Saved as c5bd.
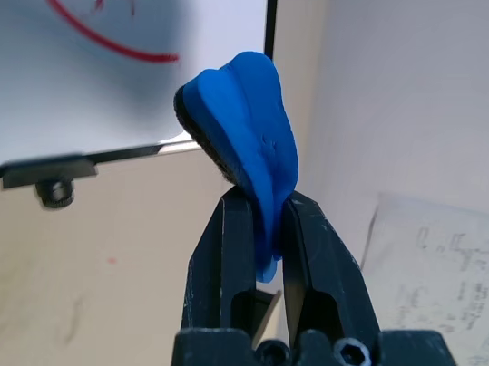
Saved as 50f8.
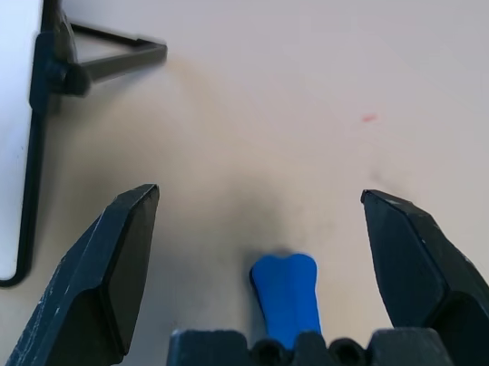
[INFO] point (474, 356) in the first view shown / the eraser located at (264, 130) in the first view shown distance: 0.993 m.
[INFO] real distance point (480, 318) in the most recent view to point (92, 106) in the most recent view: 0.179 m.
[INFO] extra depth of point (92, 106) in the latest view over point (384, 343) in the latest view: 0.116 m.
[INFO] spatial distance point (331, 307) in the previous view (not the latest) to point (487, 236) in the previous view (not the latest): 0.891 m.
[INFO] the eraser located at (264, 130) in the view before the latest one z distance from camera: 0.110 m.
